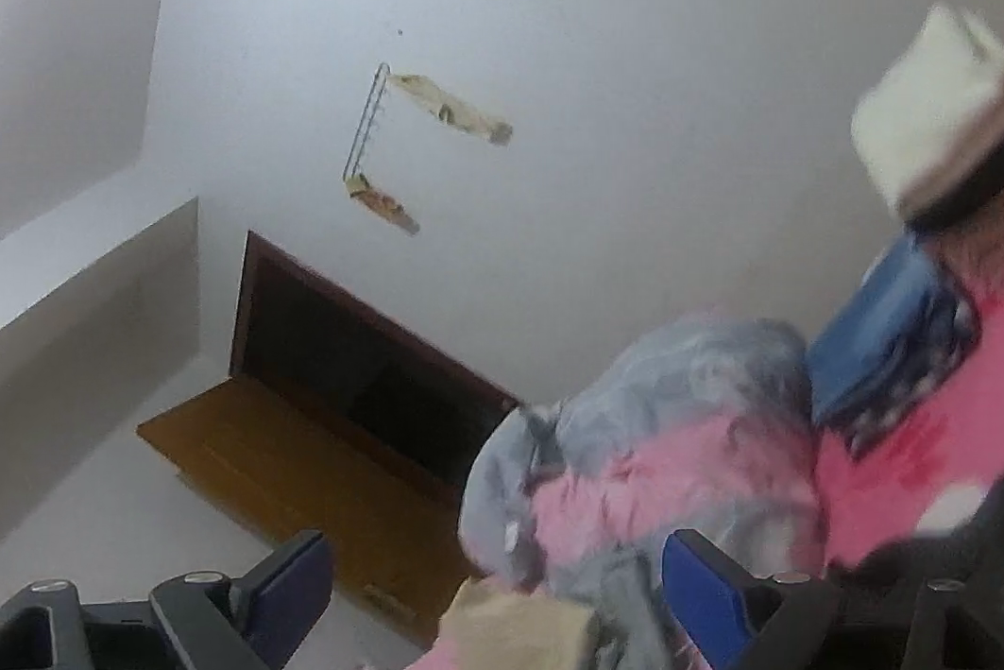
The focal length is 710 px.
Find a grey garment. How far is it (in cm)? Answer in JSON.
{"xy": [690, 369], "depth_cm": 97.3}
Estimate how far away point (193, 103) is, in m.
2.262
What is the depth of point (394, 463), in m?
2.884
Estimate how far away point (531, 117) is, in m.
1.843
